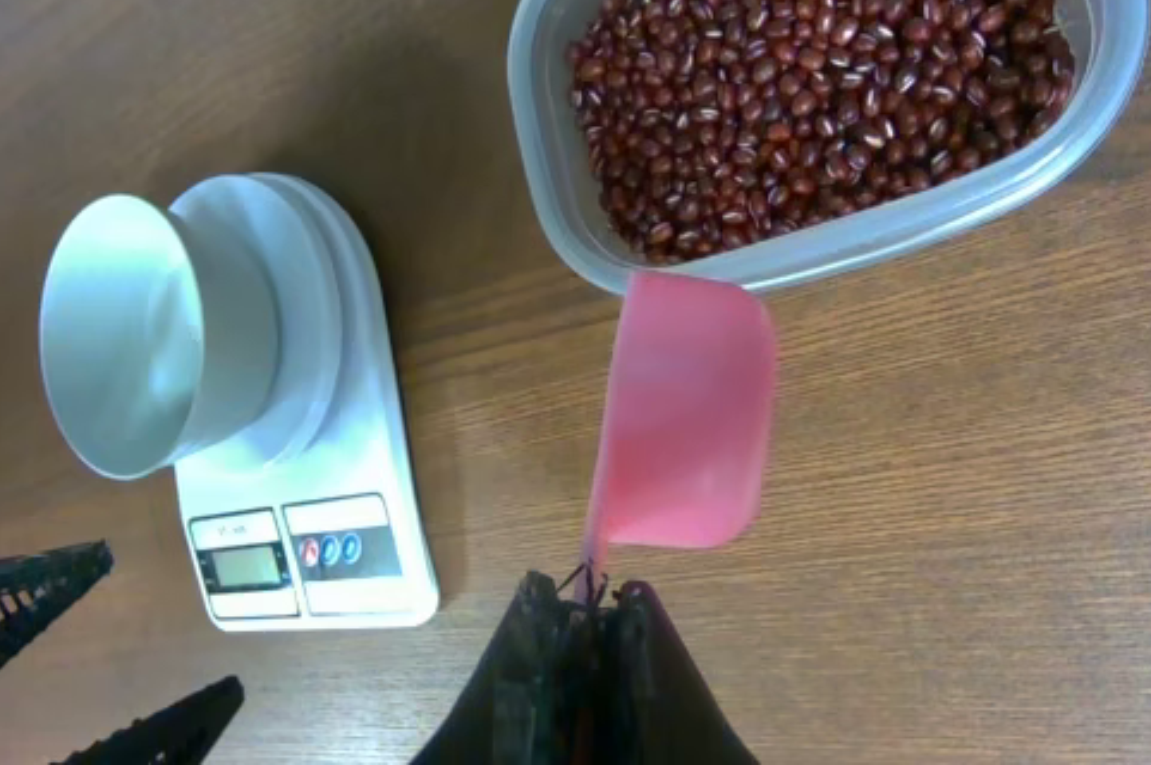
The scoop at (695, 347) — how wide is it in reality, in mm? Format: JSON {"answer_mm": 23}
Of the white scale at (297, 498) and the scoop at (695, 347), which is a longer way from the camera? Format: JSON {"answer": "white scale"}
